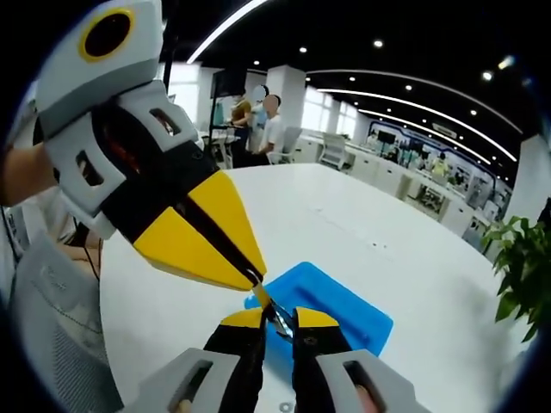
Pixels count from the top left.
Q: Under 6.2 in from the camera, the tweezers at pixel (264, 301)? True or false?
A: true
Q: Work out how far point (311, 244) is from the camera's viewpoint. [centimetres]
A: 40.0 cm
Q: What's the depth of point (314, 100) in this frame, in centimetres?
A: 411.4 cm
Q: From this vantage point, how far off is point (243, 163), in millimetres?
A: 2136 mm
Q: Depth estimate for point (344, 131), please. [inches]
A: 195.5 in
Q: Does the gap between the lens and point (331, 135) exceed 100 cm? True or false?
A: true
